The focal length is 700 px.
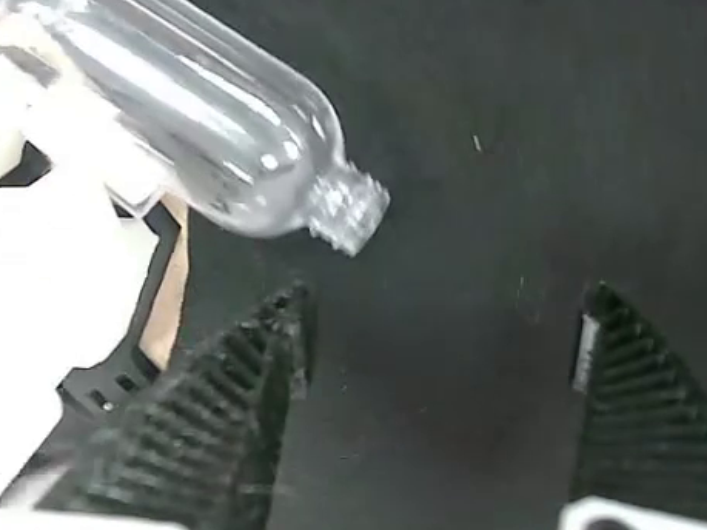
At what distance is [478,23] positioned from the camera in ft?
0.519

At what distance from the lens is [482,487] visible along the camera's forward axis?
24.2 cm

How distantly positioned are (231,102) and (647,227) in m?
0.110

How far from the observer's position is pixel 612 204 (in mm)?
177

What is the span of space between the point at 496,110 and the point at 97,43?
0.322ft

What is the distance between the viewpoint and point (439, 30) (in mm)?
160

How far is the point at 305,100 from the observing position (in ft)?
0.563

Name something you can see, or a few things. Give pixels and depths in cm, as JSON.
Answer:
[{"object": "uncapped bottle", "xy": [140, 73], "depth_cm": 16.9}]

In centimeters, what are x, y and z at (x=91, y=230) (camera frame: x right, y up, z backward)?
(-7.4, 1.0, -19.7)

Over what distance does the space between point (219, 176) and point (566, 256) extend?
0.310 feet

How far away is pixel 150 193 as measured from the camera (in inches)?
7.93

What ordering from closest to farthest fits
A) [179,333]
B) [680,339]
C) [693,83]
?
[693,83] < [680,339] < [179,333]

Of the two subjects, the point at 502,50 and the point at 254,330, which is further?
the point at 502,50

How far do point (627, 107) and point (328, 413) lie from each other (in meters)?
0.137

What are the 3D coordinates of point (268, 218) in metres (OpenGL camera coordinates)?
(-0.022, 0.012, -0.183)

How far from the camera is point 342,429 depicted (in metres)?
0.241

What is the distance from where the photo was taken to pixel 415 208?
0.617 ft

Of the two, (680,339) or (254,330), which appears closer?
(254,330)
